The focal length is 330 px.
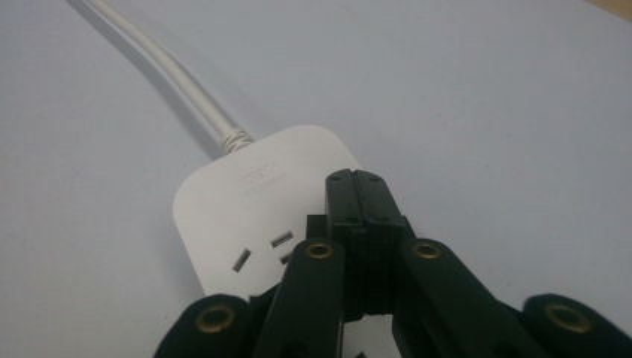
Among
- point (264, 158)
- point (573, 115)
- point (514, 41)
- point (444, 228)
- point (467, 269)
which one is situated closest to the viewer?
point (467, 269)

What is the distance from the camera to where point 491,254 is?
140 mm

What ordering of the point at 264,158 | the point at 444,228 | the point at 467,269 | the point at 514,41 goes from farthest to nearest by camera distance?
the point at 514,41
the point at 444,228
the point at 264,158
the point at 467,269

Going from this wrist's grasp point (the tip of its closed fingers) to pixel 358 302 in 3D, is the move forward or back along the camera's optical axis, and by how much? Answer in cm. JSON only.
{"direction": "back", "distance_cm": 3.6}

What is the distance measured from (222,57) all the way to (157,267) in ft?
0.406

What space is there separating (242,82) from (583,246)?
0.611 feet

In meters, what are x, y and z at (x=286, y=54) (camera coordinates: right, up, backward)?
(-0.017, 0.075, -0.195)

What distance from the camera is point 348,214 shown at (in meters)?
0.078

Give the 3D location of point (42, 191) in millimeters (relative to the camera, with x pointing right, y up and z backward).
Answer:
(-124, -6, -146)

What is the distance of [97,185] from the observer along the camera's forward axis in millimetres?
148

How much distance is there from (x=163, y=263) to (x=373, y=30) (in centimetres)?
18.1

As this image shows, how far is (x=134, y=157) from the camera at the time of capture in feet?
0.513

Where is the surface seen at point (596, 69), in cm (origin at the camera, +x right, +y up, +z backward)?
(17.5, 6.8, -20.0)

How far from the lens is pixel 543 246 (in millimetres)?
144

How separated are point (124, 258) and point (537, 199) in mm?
189

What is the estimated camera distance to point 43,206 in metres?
0.143

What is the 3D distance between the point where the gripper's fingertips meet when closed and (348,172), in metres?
0.010

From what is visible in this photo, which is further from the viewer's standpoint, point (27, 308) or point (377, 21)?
point (377, 21)

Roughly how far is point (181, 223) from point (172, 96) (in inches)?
3.72

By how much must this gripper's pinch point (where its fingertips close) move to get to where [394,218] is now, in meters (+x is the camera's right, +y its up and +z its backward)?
(0.009, -0.003, 0.037)

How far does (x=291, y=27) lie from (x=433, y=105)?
102mm

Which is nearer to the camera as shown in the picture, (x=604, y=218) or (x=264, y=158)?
(x=264, y=158)

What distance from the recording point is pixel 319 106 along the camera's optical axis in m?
0.176

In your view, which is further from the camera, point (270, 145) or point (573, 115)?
point (573, 115)

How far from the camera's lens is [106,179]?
5.92 inches

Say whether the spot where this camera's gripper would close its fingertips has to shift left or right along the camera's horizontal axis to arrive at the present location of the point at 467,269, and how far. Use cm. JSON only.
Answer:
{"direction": "right", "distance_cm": 2.1}

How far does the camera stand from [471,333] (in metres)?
0.049
